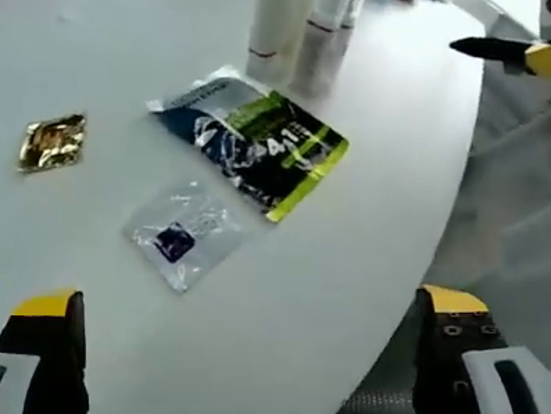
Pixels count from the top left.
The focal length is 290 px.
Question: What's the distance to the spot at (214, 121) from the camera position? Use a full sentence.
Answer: The camera is separated from the spot at (214, 121) by 244 millimetres.

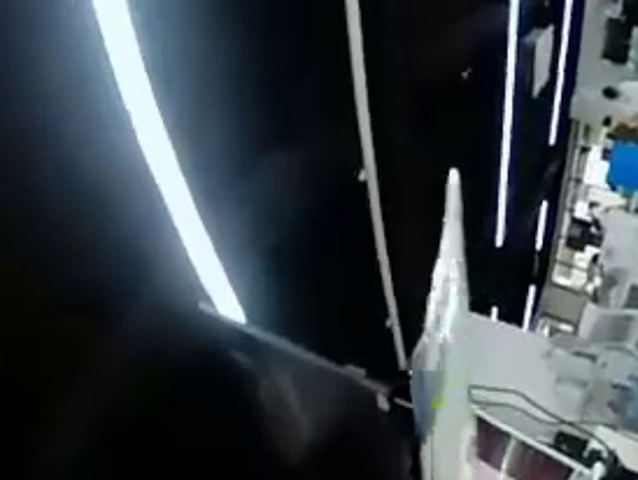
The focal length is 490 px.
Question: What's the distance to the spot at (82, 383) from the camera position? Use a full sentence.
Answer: The camera is separated from the spot at (82, 383) by 2154 millimetres.

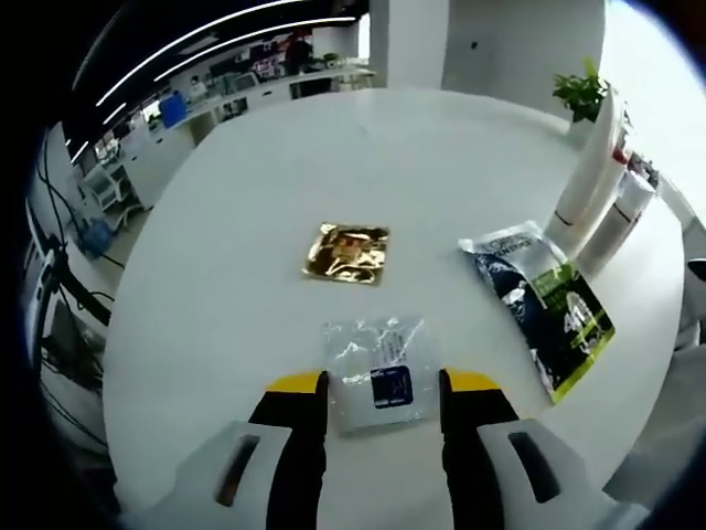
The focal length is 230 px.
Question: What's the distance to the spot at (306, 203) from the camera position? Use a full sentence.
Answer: The camera is separated from the spot at (306, 203) by 239 millimetres.

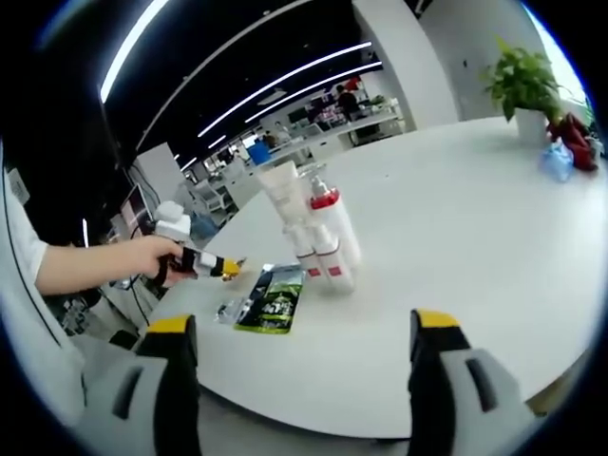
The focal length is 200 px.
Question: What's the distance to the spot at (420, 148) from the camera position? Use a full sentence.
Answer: The camera is separated from the spot at (420, 148) by 625 millimetres.

